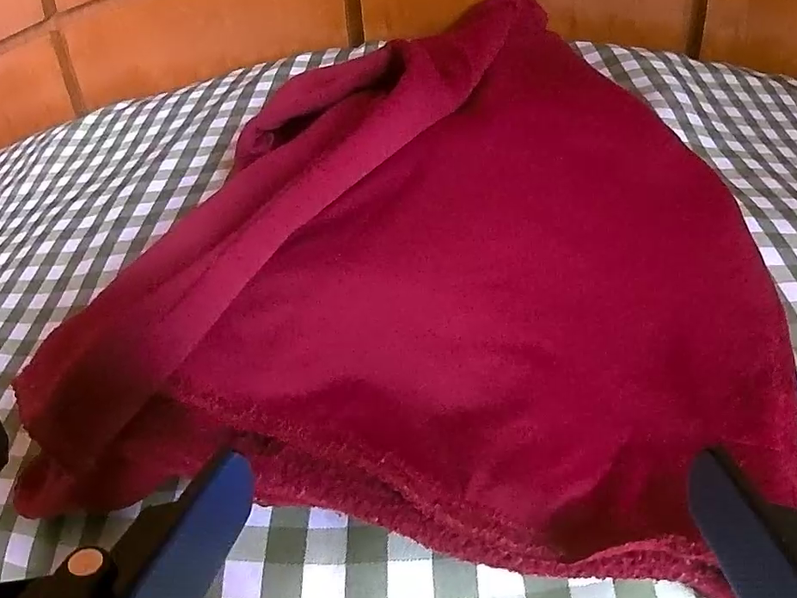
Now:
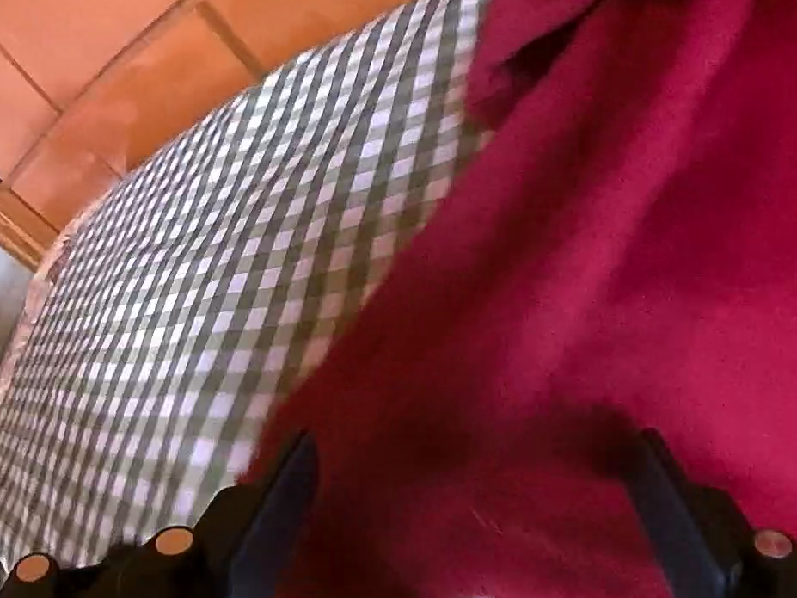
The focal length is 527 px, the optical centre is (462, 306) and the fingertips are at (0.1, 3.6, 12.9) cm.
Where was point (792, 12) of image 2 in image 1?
[489, 113]
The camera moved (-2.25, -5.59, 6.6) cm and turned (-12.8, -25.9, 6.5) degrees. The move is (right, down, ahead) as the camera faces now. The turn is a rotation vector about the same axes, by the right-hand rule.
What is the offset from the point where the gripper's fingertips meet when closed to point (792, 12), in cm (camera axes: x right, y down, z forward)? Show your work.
In image 1: (489, 113)
Lens distortion: too large to triangulate
Estimated depth ≈ 16.5 cm
Right of the camera ≈ 13.9 cm
Down from the camera ≈ -12.4 cm
From the fingertips = (right, down, depth) − fingertips = (13.9, -12.4, 16.5) − (0.1, 3.6, 12.9) = (13.8, -16.0, 3.6) cm
Between the fingers? no
